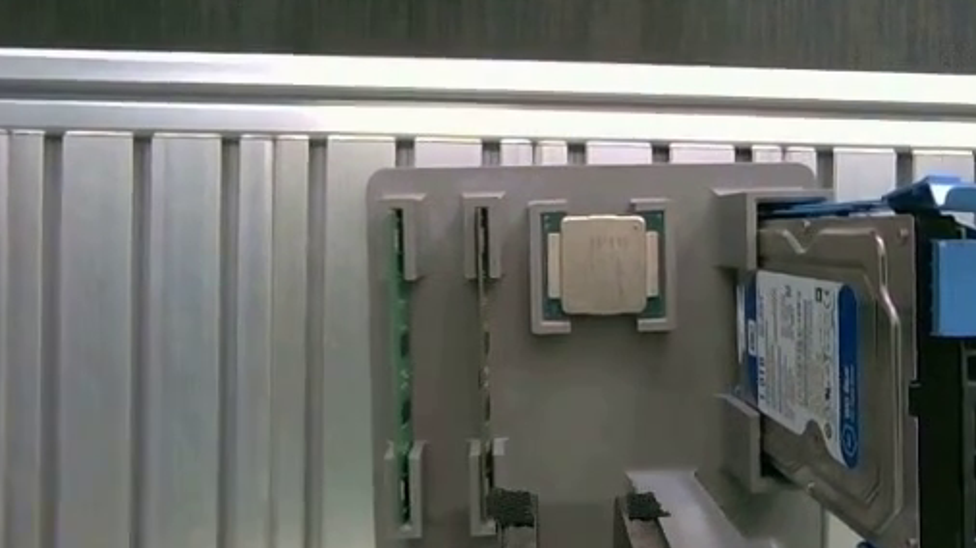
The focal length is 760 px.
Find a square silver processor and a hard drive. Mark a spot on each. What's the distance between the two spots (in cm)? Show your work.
Square silver processor: pixel (602, 257), depth ≈ 33.6 cm
Hard drive: pixel (868, 398), depth ≈ 22.9 cm
Difference in the image plane ≈ 8.2 cm
Depth difference = 33.6 − 22.9 = 10.7 cm
Straight-line distance = √(difference in the image plane² + depth difference²) = √(8.2² + 10.7²) = 13.5 cm
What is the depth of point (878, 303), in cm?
22.3
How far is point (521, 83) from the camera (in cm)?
35.6
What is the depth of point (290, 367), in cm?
34.9
